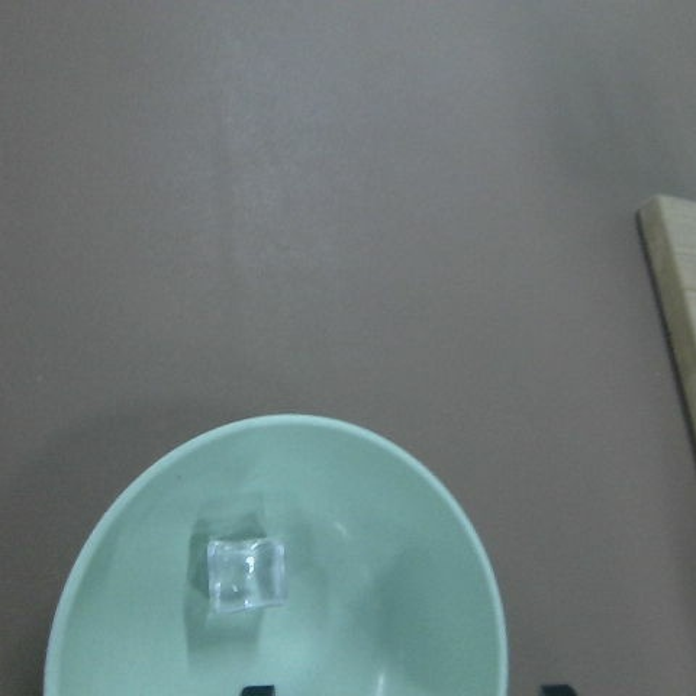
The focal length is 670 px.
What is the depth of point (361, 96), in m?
0.353
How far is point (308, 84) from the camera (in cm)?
34.0
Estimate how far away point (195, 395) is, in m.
0.259
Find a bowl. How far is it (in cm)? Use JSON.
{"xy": [390, 609], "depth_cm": 24.1}
